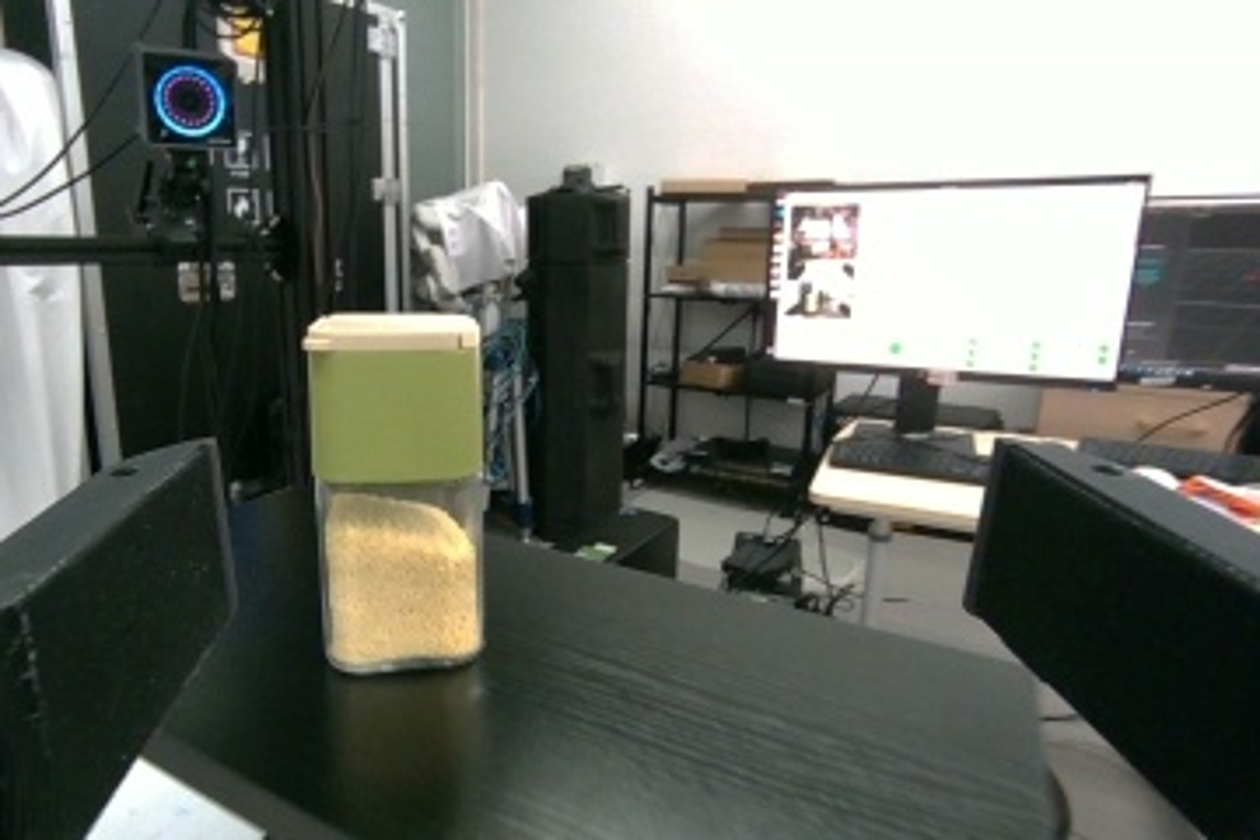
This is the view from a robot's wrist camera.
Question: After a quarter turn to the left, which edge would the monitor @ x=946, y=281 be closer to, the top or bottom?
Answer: top

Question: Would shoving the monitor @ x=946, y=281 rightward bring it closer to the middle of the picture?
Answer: no

